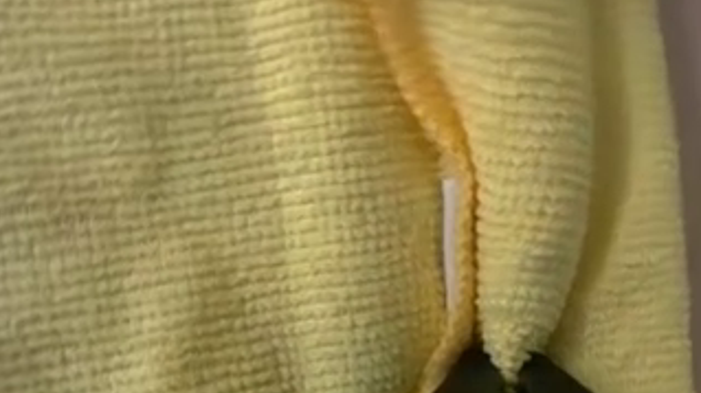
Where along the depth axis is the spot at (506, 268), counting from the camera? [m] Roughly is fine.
approx. 0.10 m
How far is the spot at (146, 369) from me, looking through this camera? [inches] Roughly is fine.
approx. 4 in
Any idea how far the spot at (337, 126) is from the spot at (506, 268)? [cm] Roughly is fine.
approx. 3 cm
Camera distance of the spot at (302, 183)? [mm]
approx. 99 mm
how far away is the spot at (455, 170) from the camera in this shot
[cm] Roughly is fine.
approx. 10 cm
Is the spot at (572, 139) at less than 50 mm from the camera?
no
